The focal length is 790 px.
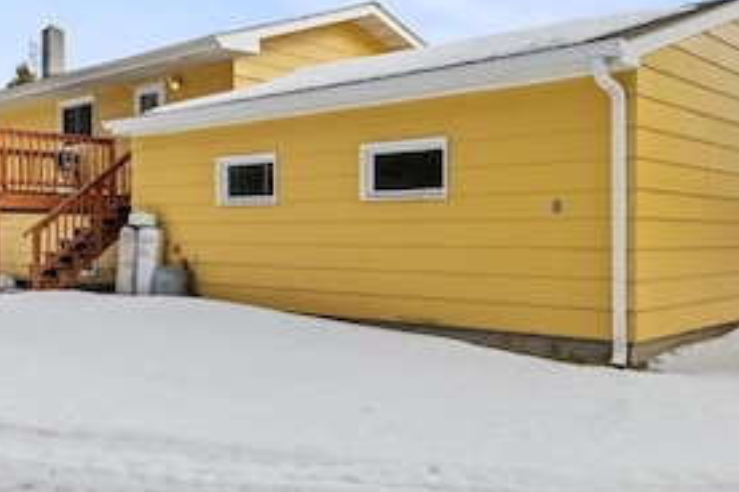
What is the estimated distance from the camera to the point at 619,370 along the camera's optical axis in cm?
658

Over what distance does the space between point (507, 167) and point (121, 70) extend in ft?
28.3

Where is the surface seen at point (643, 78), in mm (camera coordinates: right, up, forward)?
(2434, 1479, 6882)

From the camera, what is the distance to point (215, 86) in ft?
43.1

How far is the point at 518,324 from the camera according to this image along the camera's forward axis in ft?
24.4

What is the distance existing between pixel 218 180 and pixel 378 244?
2.82 meters

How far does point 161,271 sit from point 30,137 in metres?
3.50

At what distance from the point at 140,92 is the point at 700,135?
32.2ft

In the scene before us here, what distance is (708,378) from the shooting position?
6.34 meters

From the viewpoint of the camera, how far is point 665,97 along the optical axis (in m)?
7.19

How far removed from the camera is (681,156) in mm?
7460

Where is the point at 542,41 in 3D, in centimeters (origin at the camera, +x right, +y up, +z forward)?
(193, 228, 870)

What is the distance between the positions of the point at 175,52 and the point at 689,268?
29.0 ft

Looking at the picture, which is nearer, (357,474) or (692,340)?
(357,474)

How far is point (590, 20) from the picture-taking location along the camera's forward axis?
32.7ft

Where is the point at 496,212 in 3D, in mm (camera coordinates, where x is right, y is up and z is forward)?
(1240, 326, 7573)

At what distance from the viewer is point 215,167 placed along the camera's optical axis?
10299 millimetres

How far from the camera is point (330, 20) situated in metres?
14.2

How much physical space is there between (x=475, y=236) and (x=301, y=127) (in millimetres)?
2736
